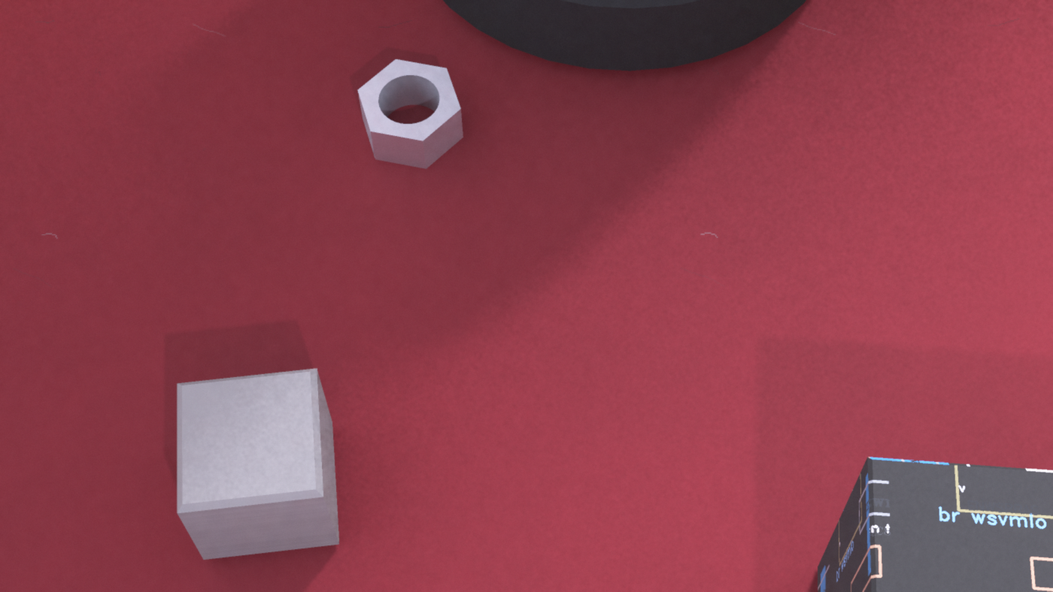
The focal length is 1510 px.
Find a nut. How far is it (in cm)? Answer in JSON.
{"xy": [405, 92], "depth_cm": 42.8}
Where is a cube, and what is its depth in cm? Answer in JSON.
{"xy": [256, 464], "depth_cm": 34.2}
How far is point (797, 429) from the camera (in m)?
0.381
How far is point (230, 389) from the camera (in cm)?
35.1
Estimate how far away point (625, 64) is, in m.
0.431
